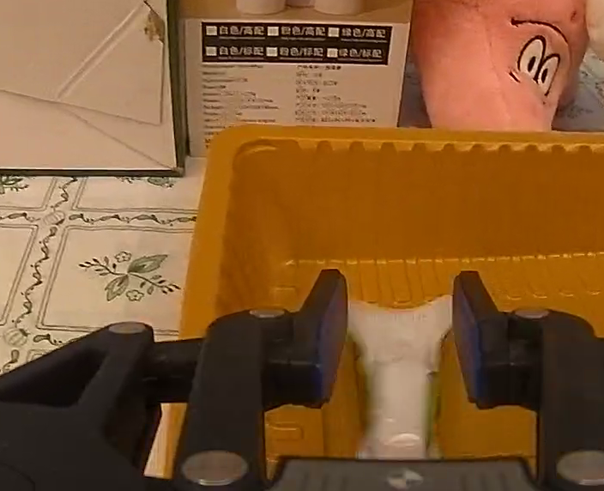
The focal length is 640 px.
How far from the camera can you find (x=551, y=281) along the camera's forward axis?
32.5 centimetres

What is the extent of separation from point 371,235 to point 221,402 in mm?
255

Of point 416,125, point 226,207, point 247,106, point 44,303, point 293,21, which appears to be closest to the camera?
point 226,207

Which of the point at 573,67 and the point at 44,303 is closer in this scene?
the point at 44,303

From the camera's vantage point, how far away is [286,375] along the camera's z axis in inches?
3.89

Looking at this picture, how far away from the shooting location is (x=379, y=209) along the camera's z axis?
12.71 inches

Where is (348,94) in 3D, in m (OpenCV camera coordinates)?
(0.028, -0.091, 0.381)

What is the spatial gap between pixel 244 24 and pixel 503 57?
159 mm

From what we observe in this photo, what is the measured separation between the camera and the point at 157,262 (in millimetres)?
332

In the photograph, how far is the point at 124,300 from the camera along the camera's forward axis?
1.021 ft

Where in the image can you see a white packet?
(400, 385)

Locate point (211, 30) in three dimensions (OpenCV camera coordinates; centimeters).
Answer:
(-5.4, -12.0, 34.8)

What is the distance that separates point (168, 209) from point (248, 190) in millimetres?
77

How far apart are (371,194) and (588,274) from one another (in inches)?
5.07

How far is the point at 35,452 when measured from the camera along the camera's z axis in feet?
0.221

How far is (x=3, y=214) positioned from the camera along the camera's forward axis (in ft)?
1.149

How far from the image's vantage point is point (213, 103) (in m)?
0.380

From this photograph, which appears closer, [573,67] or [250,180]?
[250,180]
